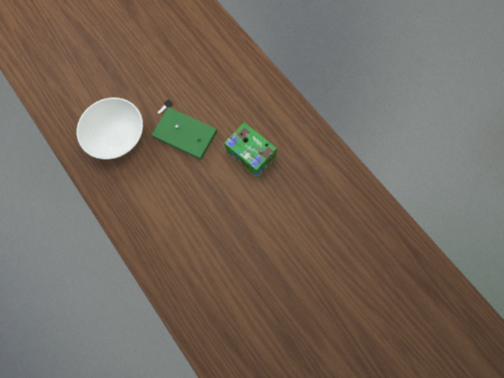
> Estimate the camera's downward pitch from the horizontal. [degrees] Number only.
74
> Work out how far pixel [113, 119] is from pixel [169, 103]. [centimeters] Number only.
15
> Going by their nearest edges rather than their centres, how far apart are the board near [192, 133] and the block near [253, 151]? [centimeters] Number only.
5
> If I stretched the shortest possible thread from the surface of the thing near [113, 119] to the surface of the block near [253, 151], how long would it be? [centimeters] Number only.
20
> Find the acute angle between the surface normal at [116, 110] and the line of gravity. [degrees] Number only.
45
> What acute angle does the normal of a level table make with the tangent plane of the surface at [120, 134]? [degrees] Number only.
90
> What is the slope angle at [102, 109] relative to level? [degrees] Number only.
54
